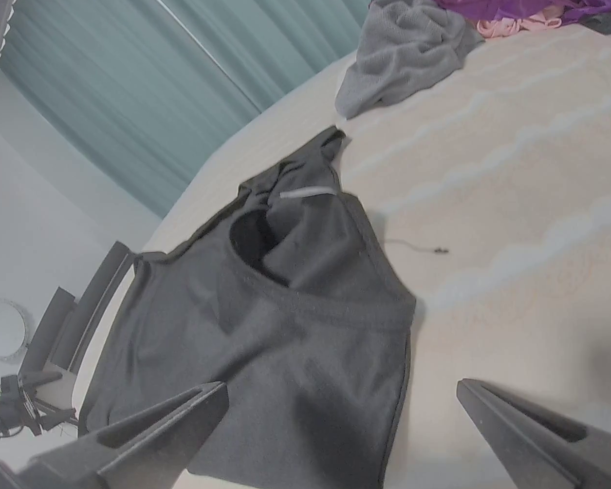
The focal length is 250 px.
Point (305, 118) appears at a camera distance of 19.8 inches.
The distance from the camera to point (321, 44) is 47.4 inches.
Checking point (512, 376) against point (427, 51), the farther from the camera turns out to be point (427, 51).
Point (182, 154) is farther from the camera than point (484, 402) by 71.6 inches.
From the viewpoint of this photo, point (437, 72) is 9.4 inches away.
Point (321, 44) and point (512, 376) are 64.2 inches apart.
The 3D distance between point (305, 118) and point (427, 51) comes to 12.1 inches.
